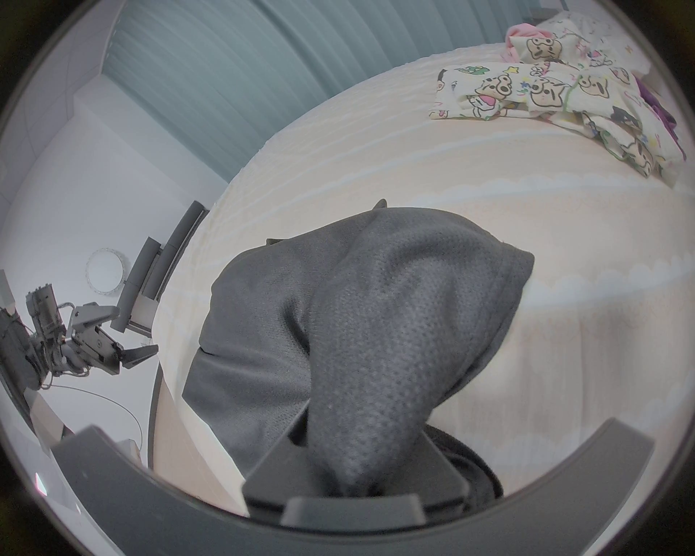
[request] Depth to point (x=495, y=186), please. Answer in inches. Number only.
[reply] 4.1
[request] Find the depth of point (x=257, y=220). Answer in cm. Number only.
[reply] 31.0
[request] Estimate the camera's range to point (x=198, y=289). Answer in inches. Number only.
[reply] 13.3
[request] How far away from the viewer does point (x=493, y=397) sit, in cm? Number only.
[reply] 6.3
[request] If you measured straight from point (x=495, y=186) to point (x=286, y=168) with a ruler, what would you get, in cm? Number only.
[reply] 41.0
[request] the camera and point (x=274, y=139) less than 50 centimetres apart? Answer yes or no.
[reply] No
